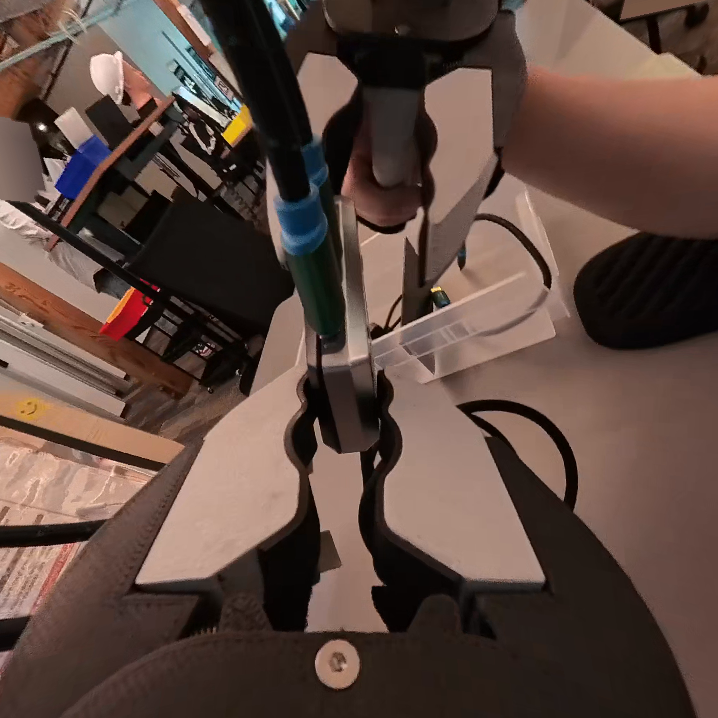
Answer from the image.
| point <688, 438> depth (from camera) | 10.8 inches |
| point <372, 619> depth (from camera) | 13.0 inches |
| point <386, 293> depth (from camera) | 24.7 inches |
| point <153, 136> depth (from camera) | 97.8 inches |
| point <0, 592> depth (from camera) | 11.4 inches |
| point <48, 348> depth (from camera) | 157.8 inches |
